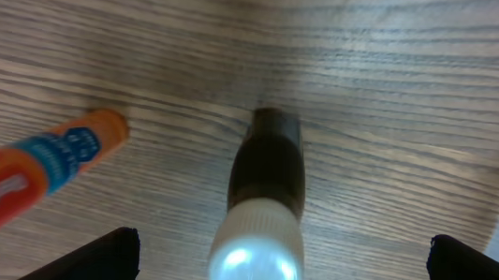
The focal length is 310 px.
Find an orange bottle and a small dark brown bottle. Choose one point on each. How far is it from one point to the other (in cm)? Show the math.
Orange bottle: pixel (29, 169), depth ≈ 12.3 cm
Small dark brown bottle: pixel (256, 256), depth ≈ 8.6 cm
Offset across the image ≈ 9.9 cm
Depth offset = 12.3 - 8.6 = 3.7 cm
Distance = sqrt(offset across the image^2 + depth offset^2) = sqrt(9.9^2 + 3.7^2) = 10.6 cm
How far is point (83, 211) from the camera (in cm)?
21.4
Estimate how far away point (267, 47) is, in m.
0.174
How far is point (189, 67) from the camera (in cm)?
17.9
